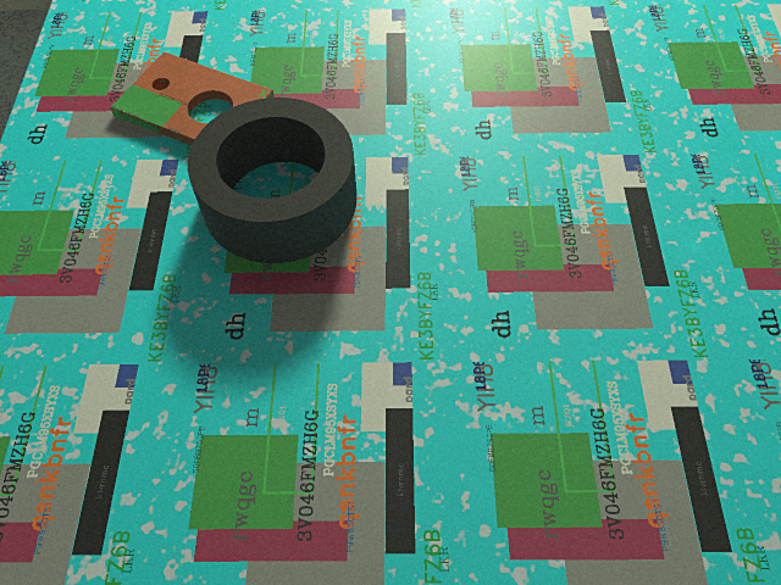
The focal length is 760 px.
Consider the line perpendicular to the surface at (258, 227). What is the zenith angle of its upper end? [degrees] 88
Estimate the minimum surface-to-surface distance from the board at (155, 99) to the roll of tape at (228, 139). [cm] 0.4
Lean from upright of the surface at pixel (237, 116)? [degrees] 90
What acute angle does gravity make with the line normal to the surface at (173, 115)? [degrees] 0
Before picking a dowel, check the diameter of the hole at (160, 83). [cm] 1.5
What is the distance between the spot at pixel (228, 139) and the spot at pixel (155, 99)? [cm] 11.4
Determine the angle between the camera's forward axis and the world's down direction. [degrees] 32
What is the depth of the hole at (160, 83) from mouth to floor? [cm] 0.5
